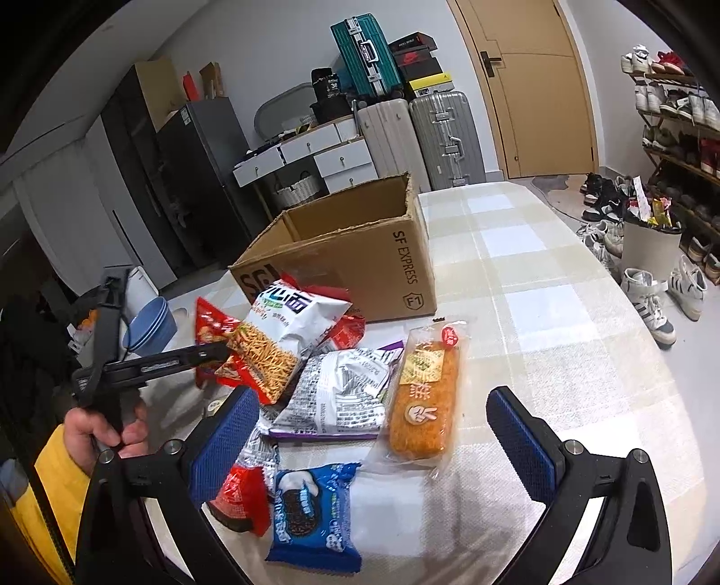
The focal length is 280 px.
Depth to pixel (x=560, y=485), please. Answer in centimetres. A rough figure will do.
5 cm.
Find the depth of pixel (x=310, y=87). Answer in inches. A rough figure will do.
68 in.
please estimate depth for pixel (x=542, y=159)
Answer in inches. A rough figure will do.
74 in.
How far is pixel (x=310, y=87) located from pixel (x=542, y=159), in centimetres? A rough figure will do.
213 cm.
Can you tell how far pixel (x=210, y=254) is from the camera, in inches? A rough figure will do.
99 in.
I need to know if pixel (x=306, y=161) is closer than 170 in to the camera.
Yes.
